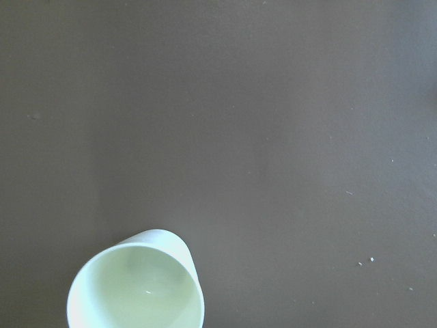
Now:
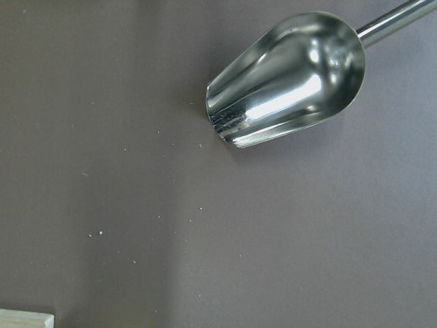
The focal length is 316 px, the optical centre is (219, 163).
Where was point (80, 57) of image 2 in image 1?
[334, 55]
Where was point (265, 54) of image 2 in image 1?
out of view
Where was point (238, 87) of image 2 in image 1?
out of view
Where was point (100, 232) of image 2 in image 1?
[371, 259]
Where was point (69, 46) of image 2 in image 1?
[320, 42]
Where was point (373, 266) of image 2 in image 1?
out of view
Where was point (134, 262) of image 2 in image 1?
[410, 288]
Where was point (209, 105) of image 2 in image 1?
out of view
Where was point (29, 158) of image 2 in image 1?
[284, 179]
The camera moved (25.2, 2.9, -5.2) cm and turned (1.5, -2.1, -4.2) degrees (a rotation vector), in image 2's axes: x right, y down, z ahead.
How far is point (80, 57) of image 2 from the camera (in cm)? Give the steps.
Match in image 1: (334, 55)
Lens distortion: small
With the camera's turn undone = (334, 55) rotated by (-1.5, 2.1, 4.2) degrees = (354, 72)
Disparity in x = 354 - 80 = 274 px
Pixels from centre = 354 - 219 = 135 px
Depth = (focal length * move right - pixels from centre * move ahead) / disparity = (316 * 25.2 - 135 * (-5.2)) / 274 = (7963.2 - (-702)) / 274 = 8665.2 / 274 = 31.6 cm
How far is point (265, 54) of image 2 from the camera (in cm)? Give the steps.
Match in image 1: out of view, so can't triangulate
Depth by eye: about 29.2 cm
